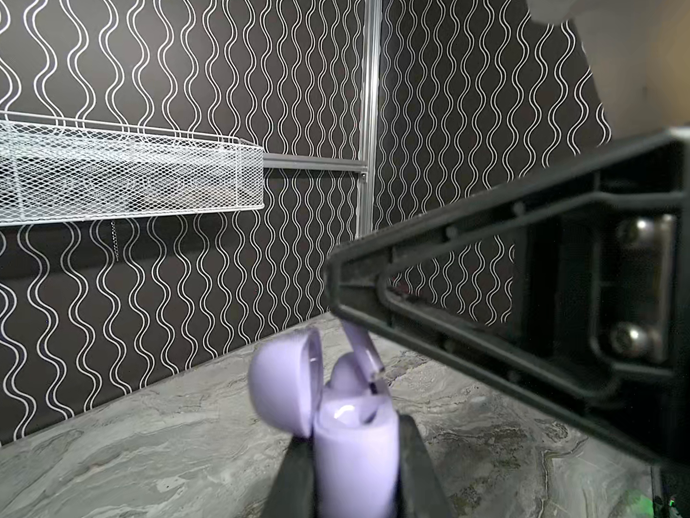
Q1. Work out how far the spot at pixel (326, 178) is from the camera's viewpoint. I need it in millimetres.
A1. Its depth is about 913 mm.

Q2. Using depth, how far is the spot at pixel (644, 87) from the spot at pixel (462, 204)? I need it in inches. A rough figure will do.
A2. approx 3 in

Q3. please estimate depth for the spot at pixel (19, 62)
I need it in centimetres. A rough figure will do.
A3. Roughly 46 cm.

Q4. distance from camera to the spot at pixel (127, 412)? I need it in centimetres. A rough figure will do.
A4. It's about 55 cm away.

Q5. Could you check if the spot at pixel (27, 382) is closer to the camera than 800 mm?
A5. Yes

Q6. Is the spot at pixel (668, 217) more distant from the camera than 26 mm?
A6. Yes

